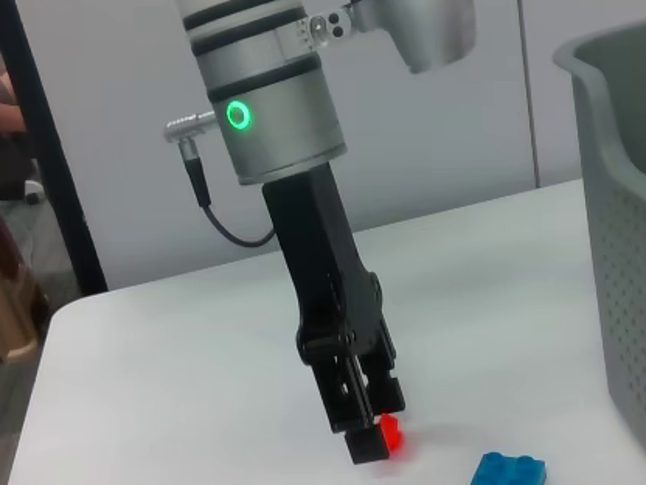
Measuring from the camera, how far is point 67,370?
2.205 ft

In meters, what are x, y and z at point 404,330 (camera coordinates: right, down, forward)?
(0.055, 0.059, 0.628)

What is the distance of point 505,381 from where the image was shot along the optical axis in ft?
1.796

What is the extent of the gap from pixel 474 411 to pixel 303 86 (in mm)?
226

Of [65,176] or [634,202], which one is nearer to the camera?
[634,202]

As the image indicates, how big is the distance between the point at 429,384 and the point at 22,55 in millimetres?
773

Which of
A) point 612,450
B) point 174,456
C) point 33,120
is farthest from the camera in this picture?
point 33,120

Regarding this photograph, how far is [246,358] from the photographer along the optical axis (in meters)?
0.637

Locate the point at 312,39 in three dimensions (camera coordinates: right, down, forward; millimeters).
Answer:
(-4, -86, 401)

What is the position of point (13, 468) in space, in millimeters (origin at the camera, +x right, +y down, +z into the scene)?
(-186, 136, 570)

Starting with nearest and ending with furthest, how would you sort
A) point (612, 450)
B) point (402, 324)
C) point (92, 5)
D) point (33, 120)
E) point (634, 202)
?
point (634, 202), point (612, 450), point (402, 324), point (92, 5), point (33, 120)

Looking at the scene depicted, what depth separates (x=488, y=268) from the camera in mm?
686

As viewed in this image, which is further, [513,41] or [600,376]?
[513,41]

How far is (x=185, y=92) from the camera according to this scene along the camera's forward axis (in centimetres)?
77.4

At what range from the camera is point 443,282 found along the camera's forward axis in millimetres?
680

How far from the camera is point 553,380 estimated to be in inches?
21.23

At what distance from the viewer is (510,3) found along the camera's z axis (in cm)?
76.0

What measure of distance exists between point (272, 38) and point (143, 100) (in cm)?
40.8

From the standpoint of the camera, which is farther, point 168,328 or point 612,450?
point 168,328

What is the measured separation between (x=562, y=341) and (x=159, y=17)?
403 mm

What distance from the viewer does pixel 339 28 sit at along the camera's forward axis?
0.408 meters

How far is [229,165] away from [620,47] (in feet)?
1.336

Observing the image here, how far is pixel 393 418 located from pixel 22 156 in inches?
83.40
